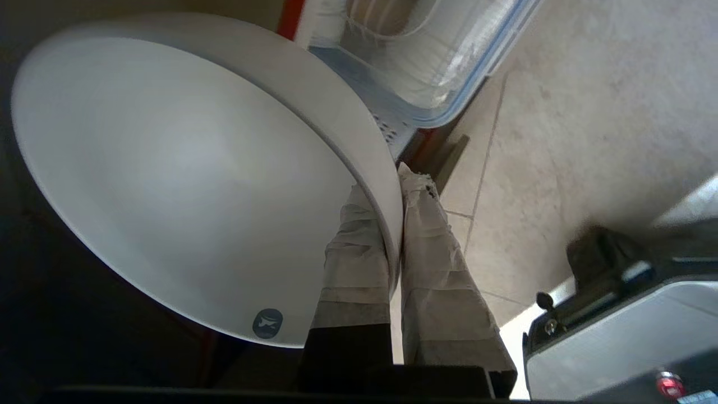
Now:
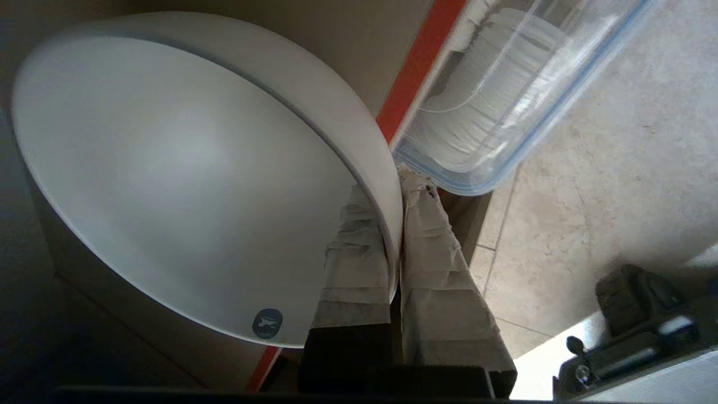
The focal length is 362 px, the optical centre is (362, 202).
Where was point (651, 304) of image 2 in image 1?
[617, 261]
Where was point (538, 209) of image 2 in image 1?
[512, 174]
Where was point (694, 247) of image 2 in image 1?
[660, 206]
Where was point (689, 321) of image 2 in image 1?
[648, 265]
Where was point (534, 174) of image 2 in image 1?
[507, 137]
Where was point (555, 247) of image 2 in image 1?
[529, 213]
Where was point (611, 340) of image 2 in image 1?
[578, 291]
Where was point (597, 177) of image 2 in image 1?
[567, 138]
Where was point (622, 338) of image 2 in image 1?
[587, 288]
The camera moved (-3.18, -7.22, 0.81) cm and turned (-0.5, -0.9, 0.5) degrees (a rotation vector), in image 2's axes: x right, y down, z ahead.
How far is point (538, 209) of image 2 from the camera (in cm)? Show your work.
Match in image 1: (512, 174)
Lens distortion: small
Without the rotation = (512, 174) rotated by (0.5, 0.9, -0.5) degrees = (519, 169)
Shift in y = 169 − 209 = -40 px
Pixels from centre = 169 − 202 = -33 px
Depth = (focal length × move down − pixels from centre × move ahead) / shift = (362 × (-7.22) − (-33) × 0.81) / (-40) = (-2613.64 − (-26.73)) / (-40) = -2586.91 / (-40) = 64.7 cm
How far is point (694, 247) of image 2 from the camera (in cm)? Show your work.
Match in image 1: (660, 206)
Lens distortion: small
Without the rotation = (660, 206) rotated by (0.5, 0.9, -0.5) degrees = (670, 200)
Shift in y = 200 − 247 = -47 px
Pixels from centre = 200 − 202 = -2 px
Depth = (focal length × move down − pixels from centre × move ahead) / shift = (362 × (-7.22) − (-2) × 0.81) / (-47) = (-2613.64 − (-1.62)) / (-47) = -2612.02 / (-47) = 55.6 cm
